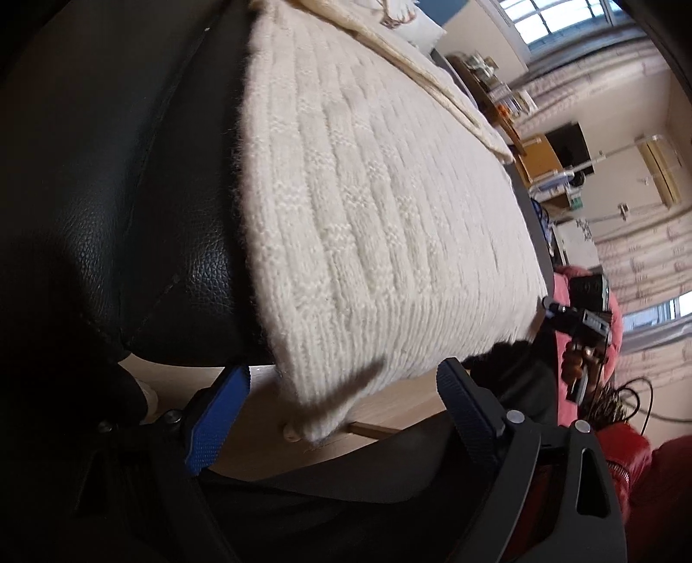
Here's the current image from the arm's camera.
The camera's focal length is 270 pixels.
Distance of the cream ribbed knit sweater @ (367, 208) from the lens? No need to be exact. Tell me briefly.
Along the camera's viewing axis, the cream ribbed knit sweater @ (367, 208) is 12cm out.

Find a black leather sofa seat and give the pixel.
(129, 208)

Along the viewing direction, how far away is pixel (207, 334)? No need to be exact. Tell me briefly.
Looking through the camera, pixel (207, 334) is about 9cm away.

